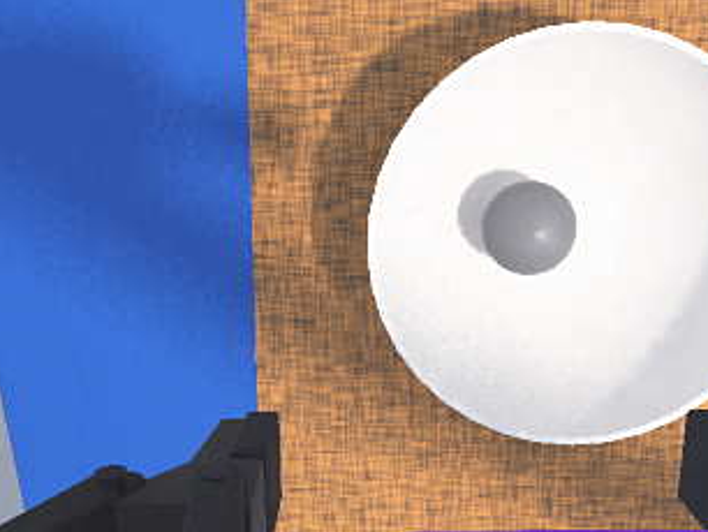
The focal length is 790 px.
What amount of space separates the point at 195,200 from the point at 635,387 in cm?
22.7

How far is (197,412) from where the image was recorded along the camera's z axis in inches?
16.28

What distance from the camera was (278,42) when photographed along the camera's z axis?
0.377 meters

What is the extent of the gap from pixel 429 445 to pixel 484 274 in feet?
0.314

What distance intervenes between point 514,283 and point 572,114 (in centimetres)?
8.3

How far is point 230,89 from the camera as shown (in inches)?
15.08

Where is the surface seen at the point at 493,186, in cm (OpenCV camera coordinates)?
(6.7, -3.7, 37.7)

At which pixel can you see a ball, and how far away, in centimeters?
(528, 227), 33.6 centimeters

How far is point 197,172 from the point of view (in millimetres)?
391

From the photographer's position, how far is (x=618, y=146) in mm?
367

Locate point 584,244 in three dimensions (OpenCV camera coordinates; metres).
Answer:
(0.111, -0.010, 0.378)

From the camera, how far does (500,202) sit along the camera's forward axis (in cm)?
34.6

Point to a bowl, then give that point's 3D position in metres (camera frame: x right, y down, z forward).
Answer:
[639, 257], at (0.137, -0.004, 0.376)

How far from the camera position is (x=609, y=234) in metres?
0.377

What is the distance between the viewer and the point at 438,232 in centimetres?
37.4
